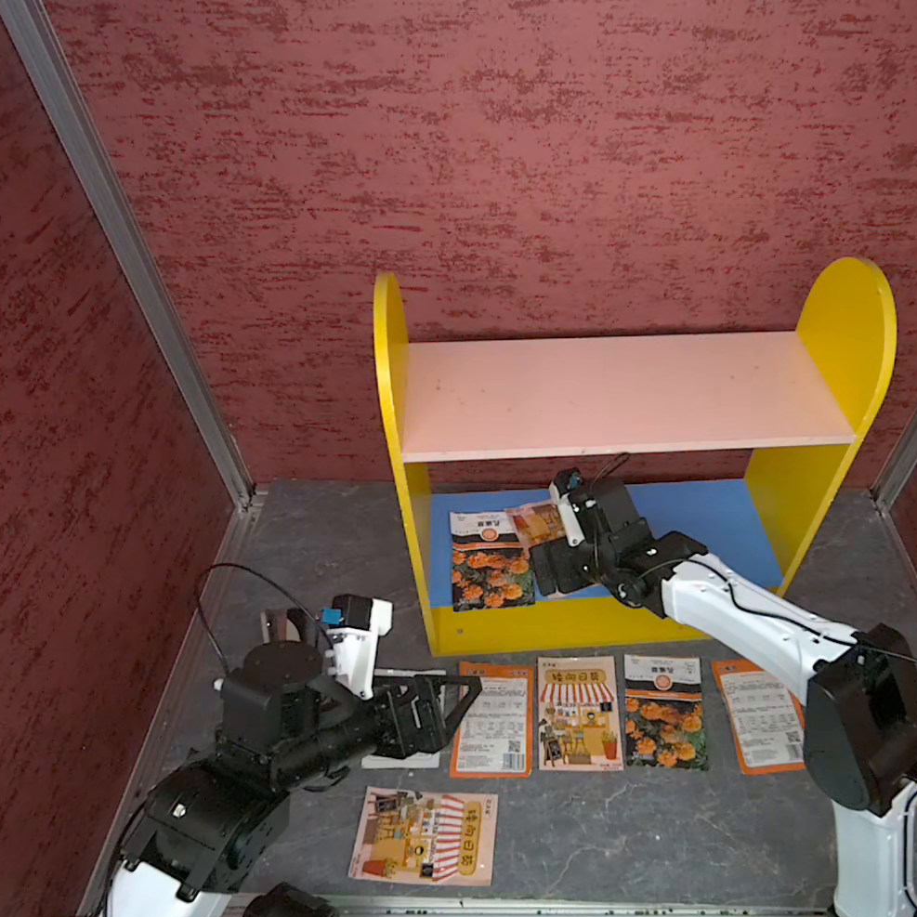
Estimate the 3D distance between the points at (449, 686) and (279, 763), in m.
0.160
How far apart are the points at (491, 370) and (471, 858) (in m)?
0.593
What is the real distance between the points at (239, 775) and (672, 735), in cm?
60.1
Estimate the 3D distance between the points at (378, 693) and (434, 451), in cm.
25.9
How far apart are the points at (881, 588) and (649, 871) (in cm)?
61.0
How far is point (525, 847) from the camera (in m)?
0.840
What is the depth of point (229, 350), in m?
1.049
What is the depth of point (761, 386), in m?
0.780
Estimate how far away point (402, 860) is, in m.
0.827
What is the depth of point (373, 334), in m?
0.639
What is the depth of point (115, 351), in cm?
90.4
